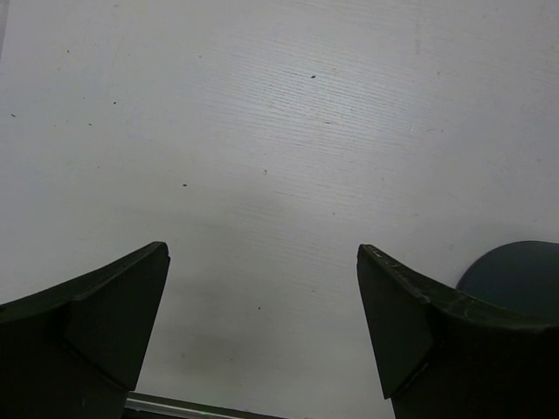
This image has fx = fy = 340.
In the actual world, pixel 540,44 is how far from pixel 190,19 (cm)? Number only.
33.2
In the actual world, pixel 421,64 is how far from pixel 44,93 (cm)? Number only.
35.0
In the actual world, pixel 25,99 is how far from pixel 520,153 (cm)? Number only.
47.0
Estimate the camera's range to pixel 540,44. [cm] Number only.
32.6
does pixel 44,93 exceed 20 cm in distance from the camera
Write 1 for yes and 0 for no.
1
